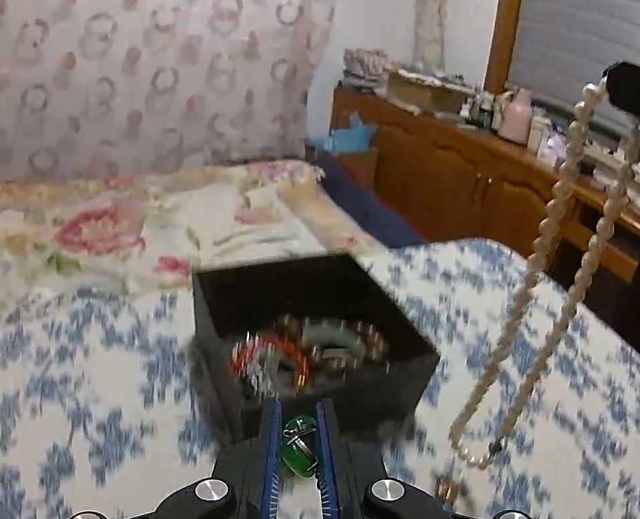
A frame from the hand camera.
### Which is nearer in depth, the surface at <212, 199> or the surface at <611, 470>?
surface at <611, 470>

### How far is the open black square jewellery box at <406, 372> from me, looking through this camera (centimetres)? Just the number.
23

### which is deeper the surface at <192, 165> or the surface at <491, 263>
surface at <192, 165>

